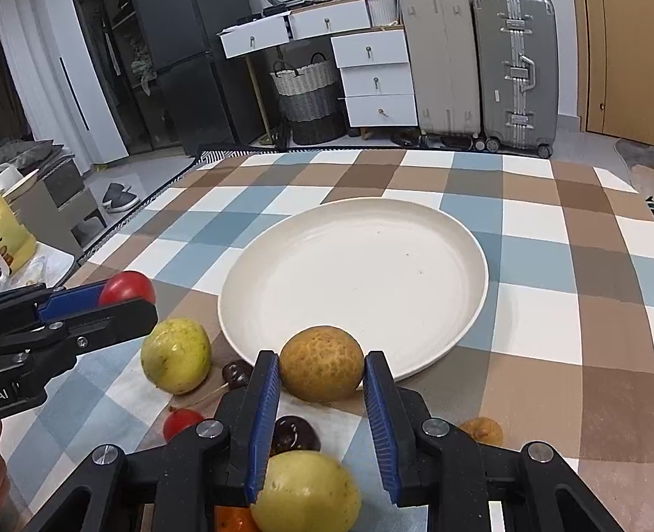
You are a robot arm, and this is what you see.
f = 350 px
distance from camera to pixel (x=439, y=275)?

26.1 cm

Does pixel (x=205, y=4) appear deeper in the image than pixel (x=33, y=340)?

yes

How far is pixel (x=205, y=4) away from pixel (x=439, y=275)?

204.9 cm

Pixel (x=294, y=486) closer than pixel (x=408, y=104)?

yes

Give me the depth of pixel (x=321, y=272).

29.2 cm

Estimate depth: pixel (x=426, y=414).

8.6 cm

